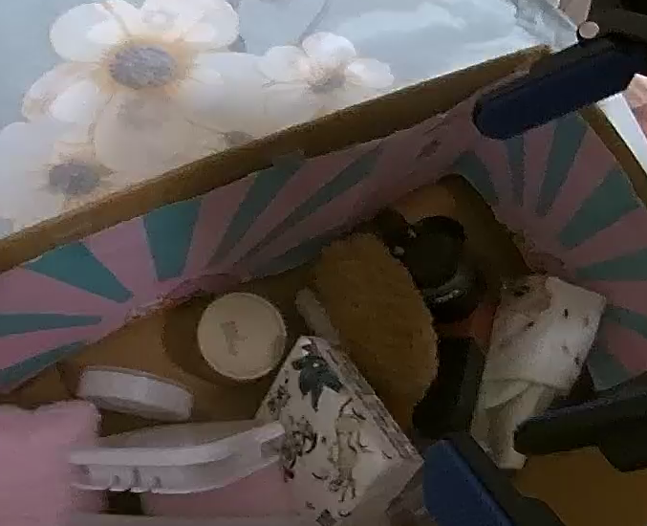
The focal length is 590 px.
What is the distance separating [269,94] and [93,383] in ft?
0.599

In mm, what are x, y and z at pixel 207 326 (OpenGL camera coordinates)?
(-45, -25, -226)

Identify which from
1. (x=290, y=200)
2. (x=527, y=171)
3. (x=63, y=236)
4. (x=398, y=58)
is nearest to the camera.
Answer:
(x=63, y=236)

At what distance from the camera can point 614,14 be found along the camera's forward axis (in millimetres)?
158

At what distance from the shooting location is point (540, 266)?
0.281 m

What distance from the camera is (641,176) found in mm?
214

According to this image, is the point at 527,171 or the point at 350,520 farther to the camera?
the point at 527,171

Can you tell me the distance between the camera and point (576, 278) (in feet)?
0.863

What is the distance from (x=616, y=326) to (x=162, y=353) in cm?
20.2

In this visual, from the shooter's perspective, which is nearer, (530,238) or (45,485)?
(45,485)

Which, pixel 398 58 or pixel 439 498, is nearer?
pixel 439 498

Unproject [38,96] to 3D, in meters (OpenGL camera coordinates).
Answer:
(-0.145, 0.090, -0.272)

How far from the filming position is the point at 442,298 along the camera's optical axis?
25.1 cm

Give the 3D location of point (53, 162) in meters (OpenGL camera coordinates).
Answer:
(-0.129, 0.050, -0.260)

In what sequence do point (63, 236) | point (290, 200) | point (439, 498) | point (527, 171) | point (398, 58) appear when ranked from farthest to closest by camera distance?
point (398, 58) → point (527, 171) → point (290, 200) → point (63, 236) → point (439, 498)

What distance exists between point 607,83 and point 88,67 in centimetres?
25.3

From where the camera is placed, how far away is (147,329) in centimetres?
23.1

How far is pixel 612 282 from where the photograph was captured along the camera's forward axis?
24.3 centimetres

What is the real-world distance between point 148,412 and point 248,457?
5.3cm

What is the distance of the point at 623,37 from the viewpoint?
153mm

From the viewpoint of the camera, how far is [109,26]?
11.88 inches

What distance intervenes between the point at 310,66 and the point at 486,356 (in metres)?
0.186

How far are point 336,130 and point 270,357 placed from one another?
0.093 meters
